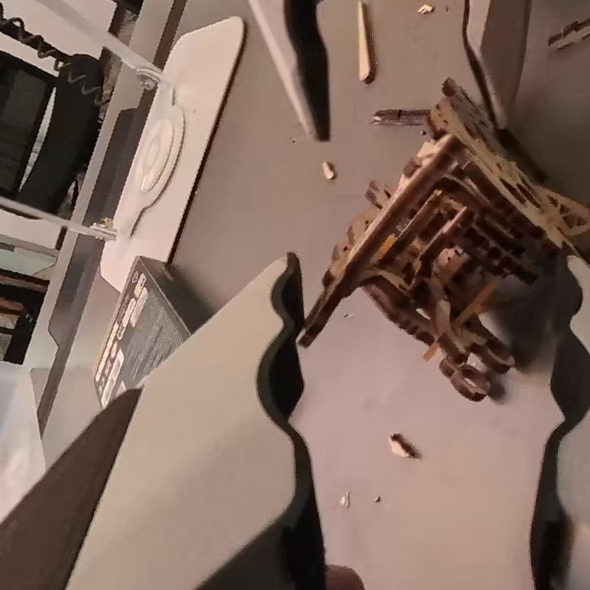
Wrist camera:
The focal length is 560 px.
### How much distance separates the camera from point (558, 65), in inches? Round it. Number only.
7

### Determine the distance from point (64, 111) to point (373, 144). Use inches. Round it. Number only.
83

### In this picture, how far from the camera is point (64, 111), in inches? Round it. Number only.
84

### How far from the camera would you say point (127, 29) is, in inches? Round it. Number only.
173

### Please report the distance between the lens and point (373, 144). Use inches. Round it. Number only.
10

